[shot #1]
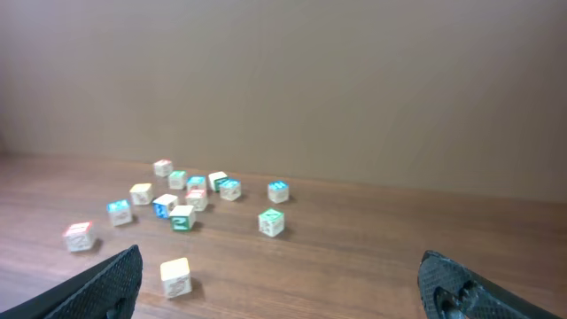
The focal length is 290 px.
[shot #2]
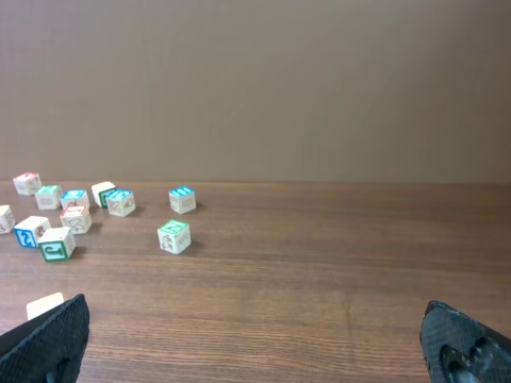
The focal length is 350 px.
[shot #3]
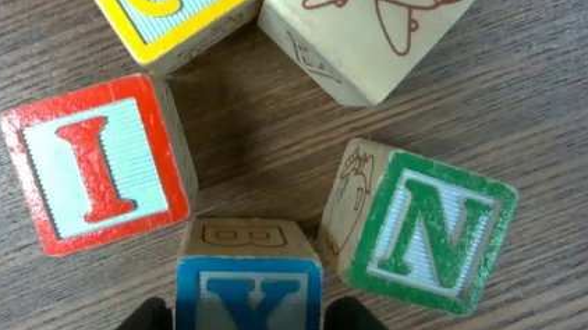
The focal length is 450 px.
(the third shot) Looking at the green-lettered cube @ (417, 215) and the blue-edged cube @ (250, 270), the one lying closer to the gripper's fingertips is the blue-edged cube.
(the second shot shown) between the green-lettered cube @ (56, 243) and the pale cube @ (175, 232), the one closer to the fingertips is the pale cube.
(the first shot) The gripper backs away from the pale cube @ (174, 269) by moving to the right.
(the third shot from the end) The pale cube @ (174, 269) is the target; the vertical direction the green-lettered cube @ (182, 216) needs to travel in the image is down.
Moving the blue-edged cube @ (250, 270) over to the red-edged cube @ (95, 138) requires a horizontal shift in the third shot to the left.
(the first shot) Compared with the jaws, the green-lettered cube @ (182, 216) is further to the left in the image.
